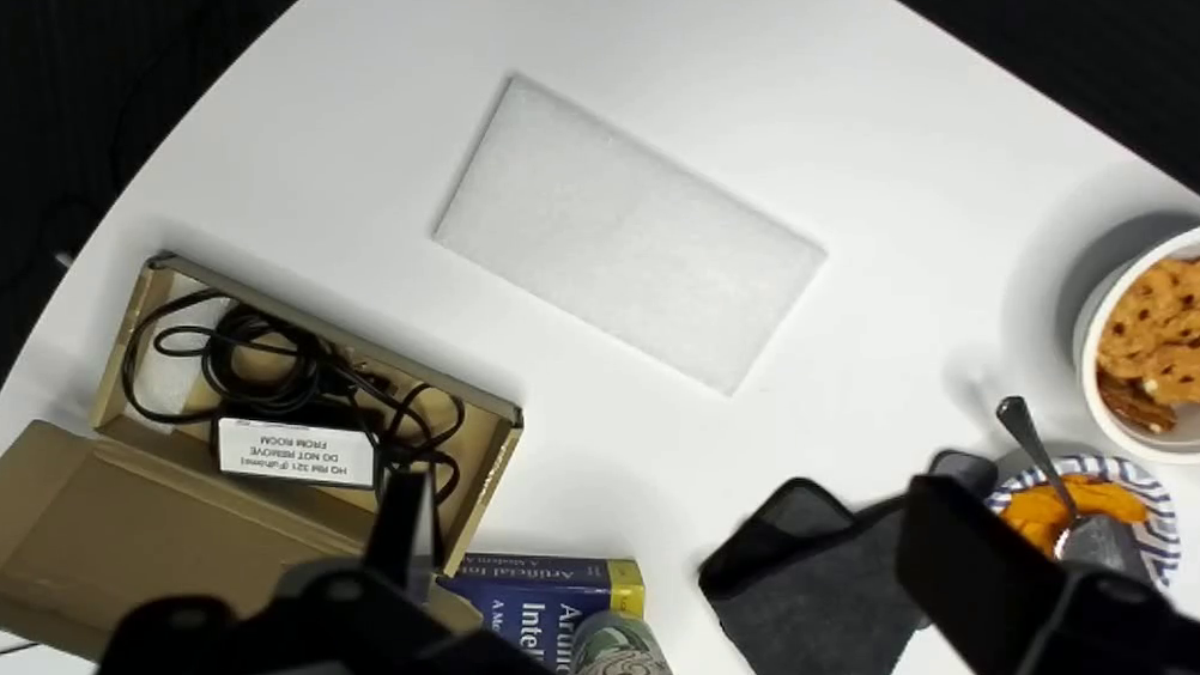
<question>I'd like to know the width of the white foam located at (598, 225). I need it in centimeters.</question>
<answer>I'd put it at 11.6 centimeters.</answer>
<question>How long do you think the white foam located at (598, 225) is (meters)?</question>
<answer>0.233 meters end to end.</answer>
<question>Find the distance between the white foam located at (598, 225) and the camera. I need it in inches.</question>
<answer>Looks like 22.8 inches.</answer>
